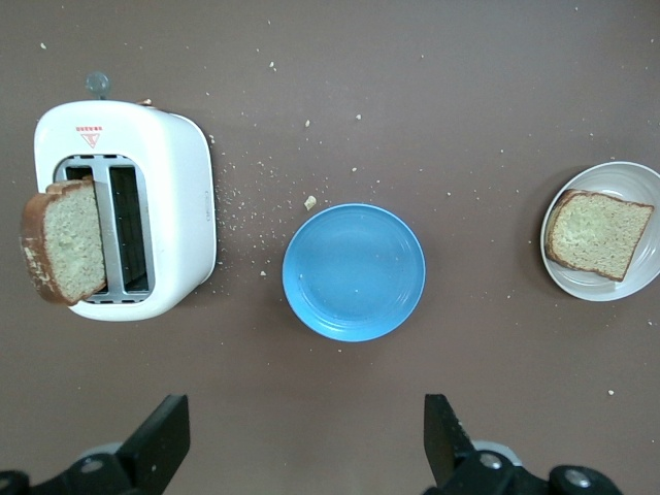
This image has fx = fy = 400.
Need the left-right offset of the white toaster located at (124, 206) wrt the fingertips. Left: 20.6 cm
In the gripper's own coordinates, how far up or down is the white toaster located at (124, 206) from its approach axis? Up: 8.7 cm
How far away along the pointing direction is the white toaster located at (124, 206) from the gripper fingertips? ~25.4 cm
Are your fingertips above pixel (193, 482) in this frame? Yes
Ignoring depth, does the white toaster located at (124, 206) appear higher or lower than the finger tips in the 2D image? Higher
